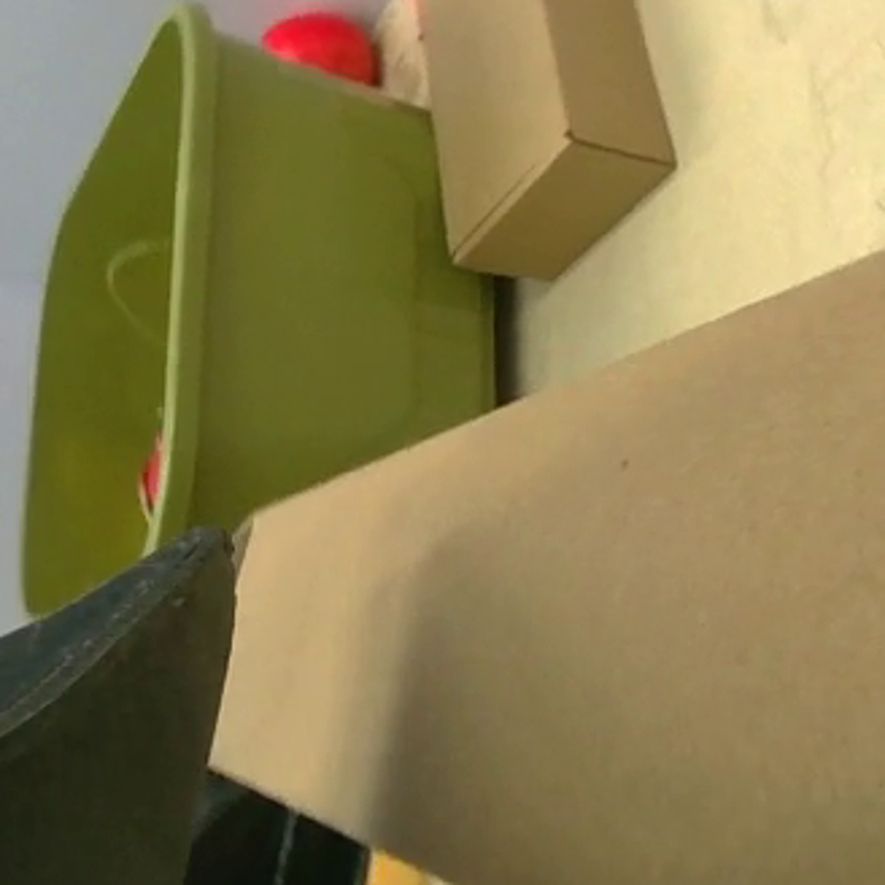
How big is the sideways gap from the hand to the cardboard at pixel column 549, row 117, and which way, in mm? Right 30 mm
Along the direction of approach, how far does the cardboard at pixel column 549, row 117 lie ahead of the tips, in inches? About 10.4 in
